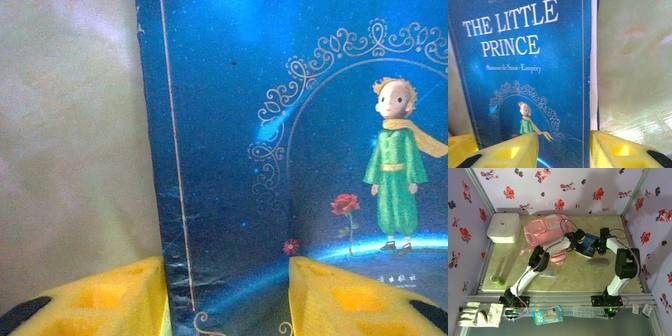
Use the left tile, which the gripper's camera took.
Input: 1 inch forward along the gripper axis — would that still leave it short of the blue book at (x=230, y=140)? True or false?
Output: false
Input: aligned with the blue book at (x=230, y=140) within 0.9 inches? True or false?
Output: false
